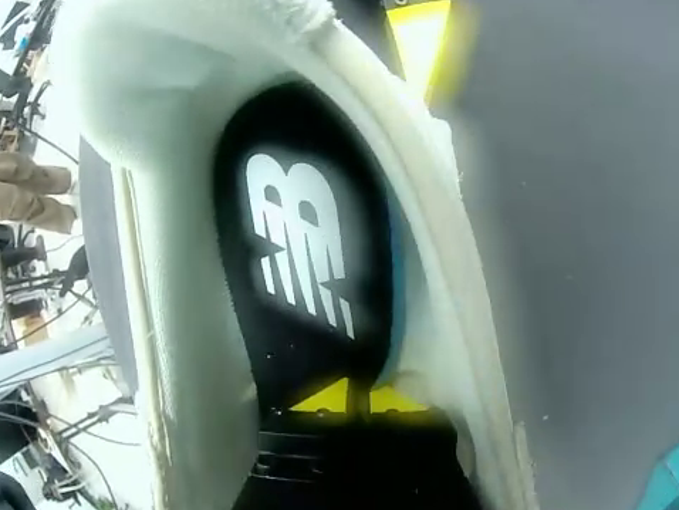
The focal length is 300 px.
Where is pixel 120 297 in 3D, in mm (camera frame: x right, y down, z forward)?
(-167, 29, 181)

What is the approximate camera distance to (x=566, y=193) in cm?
9.8

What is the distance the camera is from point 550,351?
0.10m

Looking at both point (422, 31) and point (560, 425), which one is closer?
point (422, 31)

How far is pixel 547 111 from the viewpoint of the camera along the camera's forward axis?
0.318 ft

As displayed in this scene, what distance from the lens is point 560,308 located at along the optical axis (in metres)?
0.10

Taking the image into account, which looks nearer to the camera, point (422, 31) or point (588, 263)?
point (422, 31)

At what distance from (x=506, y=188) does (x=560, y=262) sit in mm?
40

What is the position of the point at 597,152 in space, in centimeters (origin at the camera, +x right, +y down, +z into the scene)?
(11.4, -4.9, 9.1)

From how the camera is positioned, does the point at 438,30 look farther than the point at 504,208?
No

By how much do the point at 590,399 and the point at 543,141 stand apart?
0.423 ft

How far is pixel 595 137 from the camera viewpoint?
0.09 metres

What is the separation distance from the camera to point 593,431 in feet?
0.32

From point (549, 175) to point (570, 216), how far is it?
0.065ft

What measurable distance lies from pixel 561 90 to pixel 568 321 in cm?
10.7

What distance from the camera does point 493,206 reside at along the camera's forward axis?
0.11 metres

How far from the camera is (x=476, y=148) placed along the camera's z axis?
4.28 inches

